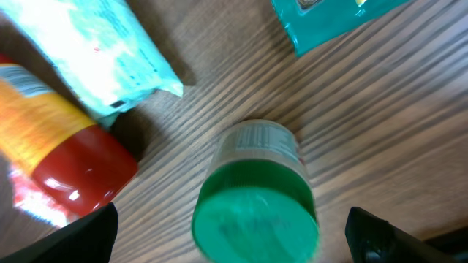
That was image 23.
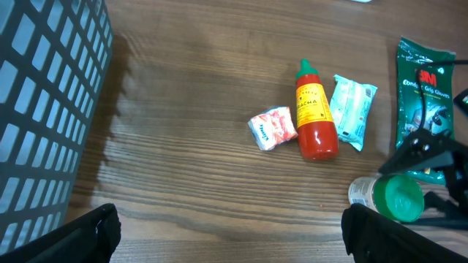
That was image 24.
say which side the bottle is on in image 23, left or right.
left
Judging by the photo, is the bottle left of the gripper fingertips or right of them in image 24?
right
